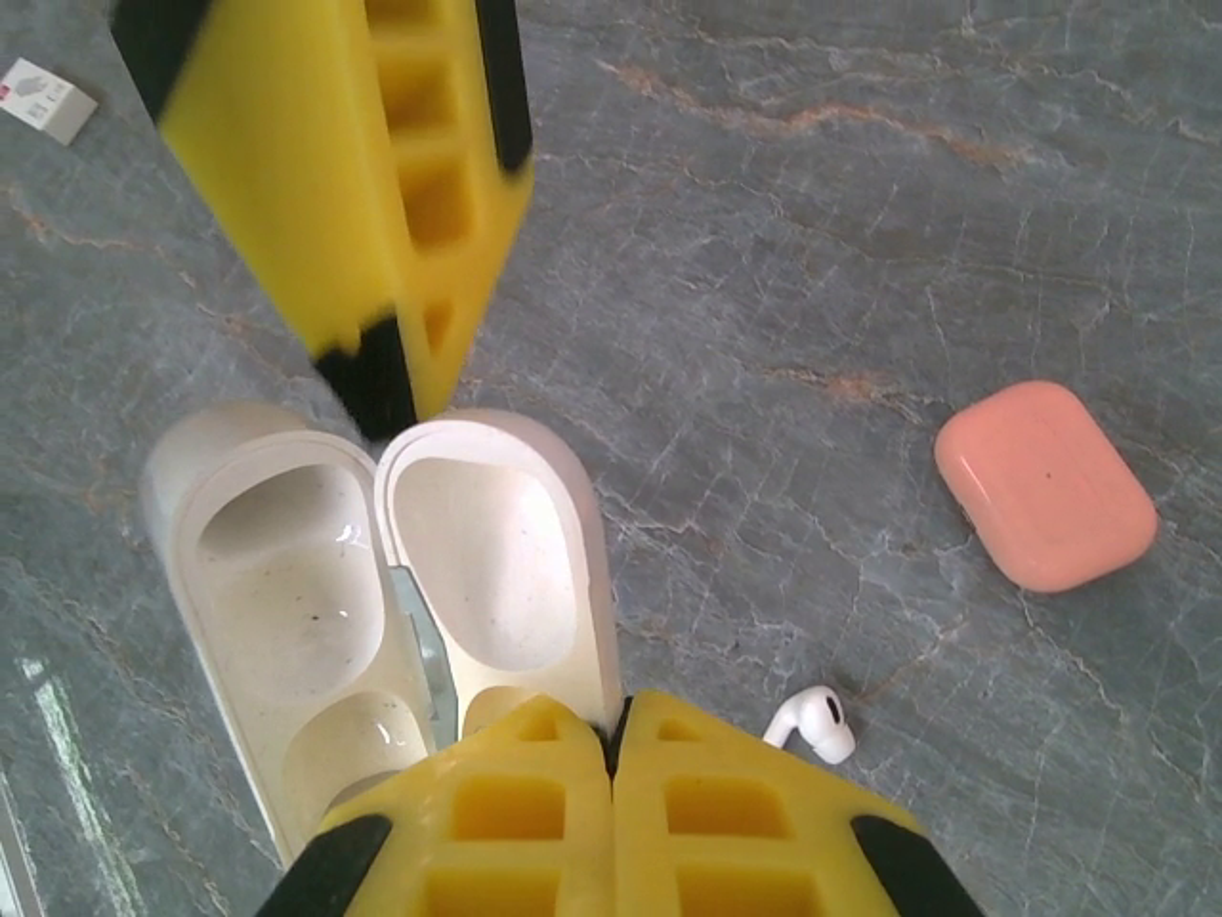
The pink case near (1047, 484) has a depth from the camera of 212 millimeters.
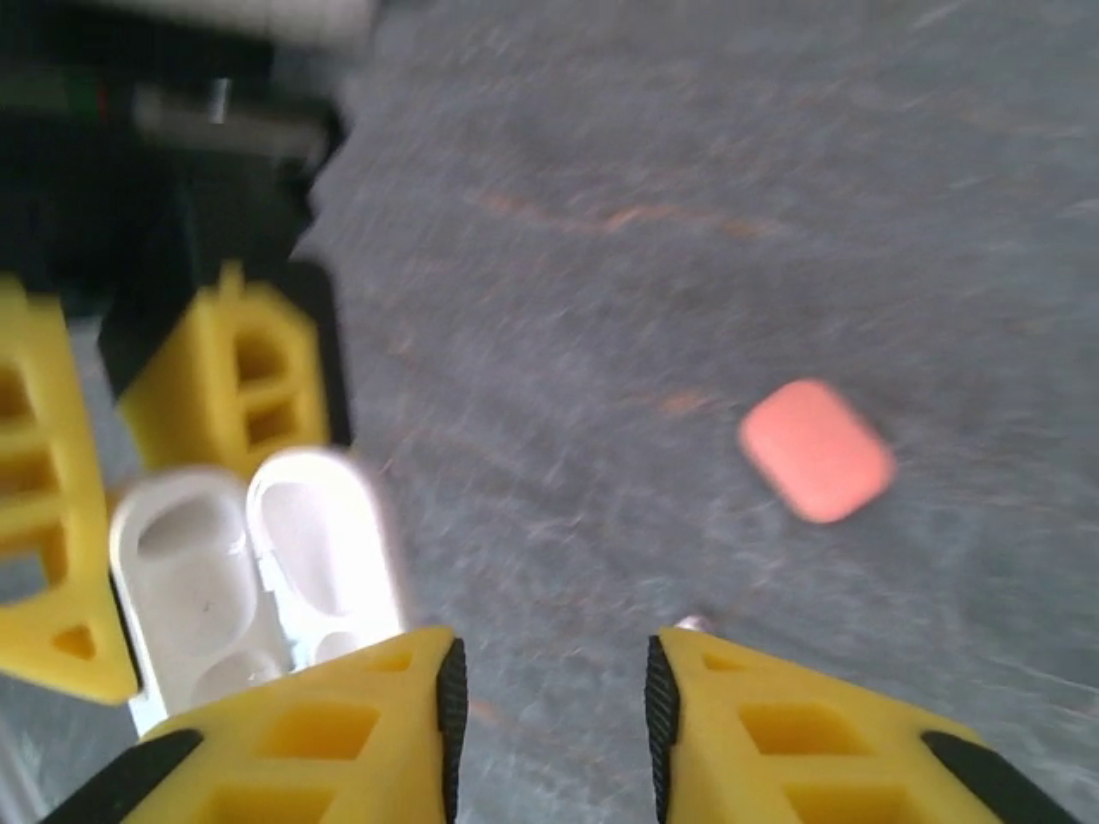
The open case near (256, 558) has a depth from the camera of 111 millimeters.
